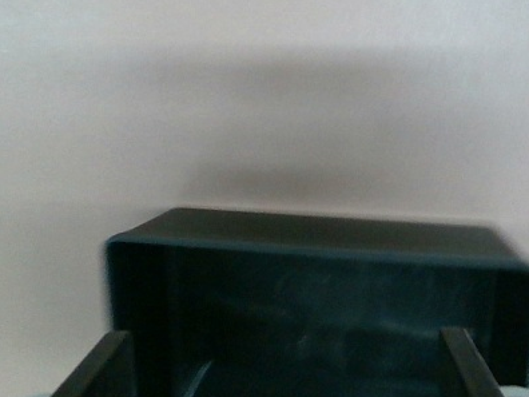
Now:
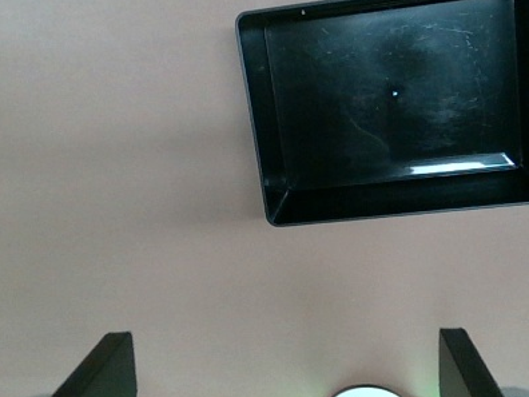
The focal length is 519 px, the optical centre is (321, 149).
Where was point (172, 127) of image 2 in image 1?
[34, 312]
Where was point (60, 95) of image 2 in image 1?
out of view
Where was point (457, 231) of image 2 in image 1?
out of view
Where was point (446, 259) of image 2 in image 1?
out of view
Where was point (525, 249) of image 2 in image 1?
out of view
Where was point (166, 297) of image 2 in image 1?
out of view
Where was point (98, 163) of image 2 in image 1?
out of view
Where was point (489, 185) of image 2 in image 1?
out of view
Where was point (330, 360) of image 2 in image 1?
out of view
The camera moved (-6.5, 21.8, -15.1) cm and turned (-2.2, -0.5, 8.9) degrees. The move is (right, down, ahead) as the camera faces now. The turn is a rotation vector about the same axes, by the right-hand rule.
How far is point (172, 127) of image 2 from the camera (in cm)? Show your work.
In image 1: (34, 312)
Lens distortion: small
Without the rotation = (34, 312) rotated by (2.2, 0.5, -8.9) degrees = (70, 331)
Shift in y = 331 - 127 = 204 px
Pixels from centre = 331 - 149 = 182 px
Depth = (focal length * move down - pixels from centre * move ahead) / shift = (519 * 21.8 - 182 * (-15.1)) / 204 = (11314.2 - (-2748.2)) / 204 = 14062.4 / 204 = 68.9 cm
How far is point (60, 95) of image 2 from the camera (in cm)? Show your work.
In image 1: out of view, so can't triangulate
Depth by eye ≈ 68.9 cm
